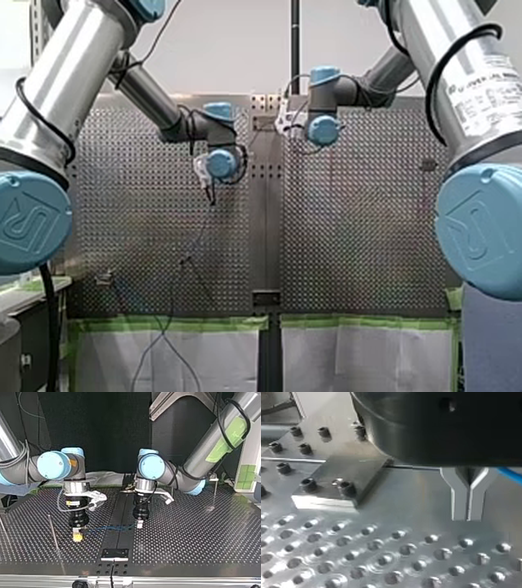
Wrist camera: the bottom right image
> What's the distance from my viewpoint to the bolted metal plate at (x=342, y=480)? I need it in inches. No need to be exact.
10 in
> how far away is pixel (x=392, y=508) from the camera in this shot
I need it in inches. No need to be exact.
9 in
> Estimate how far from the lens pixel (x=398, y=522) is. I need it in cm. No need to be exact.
22 cm
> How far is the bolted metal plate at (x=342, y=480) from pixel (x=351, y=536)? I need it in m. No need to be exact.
0.06 m
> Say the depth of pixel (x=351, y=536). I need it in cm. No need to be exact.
22 cm
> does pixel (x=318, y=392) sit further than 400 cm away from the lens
no
